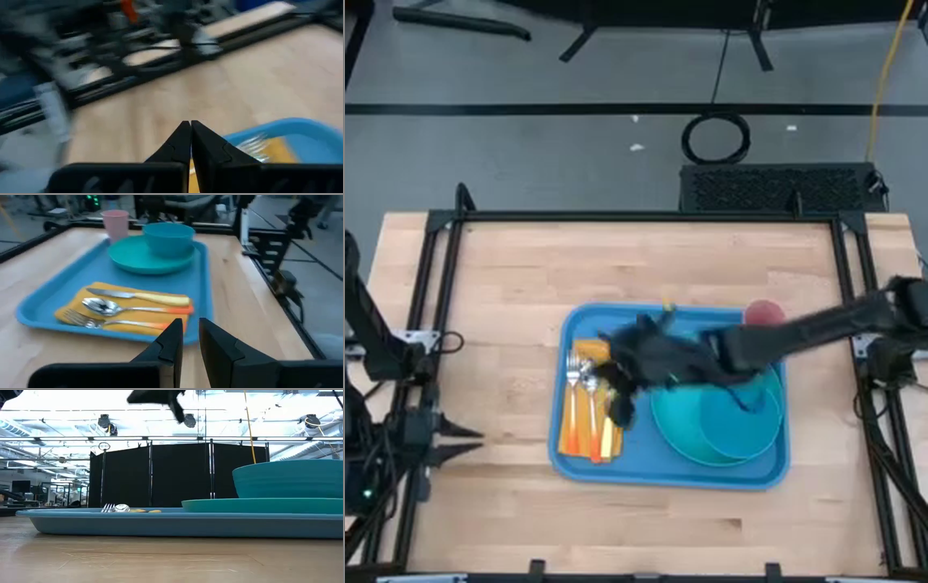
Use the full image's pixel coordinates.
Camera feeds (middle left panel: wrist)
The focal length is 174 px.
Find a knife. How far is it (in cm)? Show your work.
Position in the image: (139, 295)
Edge pixels: (91, 292), (189, 302)
Size in the image = √((189 − 91)² + (302 − 292)²) = 99 px
Physical size ≈ 19.8 cm
Depth = focal length × physical size / size in the image = 174 × 19.8 / 99 = 34.8 cm
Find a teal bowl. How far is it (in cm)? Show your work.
Position in the image: (168, 238)
Edge pixels: (146, 240), (191, 240)
Size in the image = 191 − 146 = 45 px
Physical size ≈ 12.3 cm
Depth = focal length × physical size / size in the image = 174 × 12.3 / 45 = 47.6 cm
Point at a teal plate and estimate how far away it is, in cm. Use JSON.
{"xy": [129, 258], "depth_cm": 50.3}
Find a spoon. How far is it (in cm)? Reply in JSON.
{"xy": [108, 306], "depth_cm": 31.5}
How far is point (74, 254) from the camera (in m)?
0.538
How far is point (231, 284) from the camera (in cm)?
42.5
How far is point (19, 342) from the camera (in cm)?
27.0
